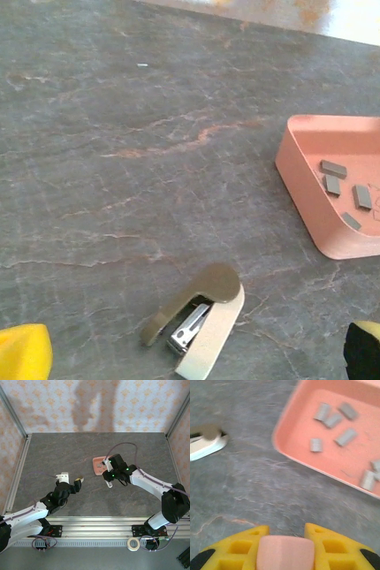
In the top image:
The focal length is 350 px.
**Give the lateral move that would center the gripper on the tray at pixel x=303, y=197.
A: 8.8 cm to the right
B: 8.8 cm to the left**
A

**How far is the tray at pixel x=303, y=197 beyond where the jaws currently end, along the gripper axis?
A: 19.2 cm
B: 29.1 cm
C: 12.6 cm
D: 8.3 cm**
A

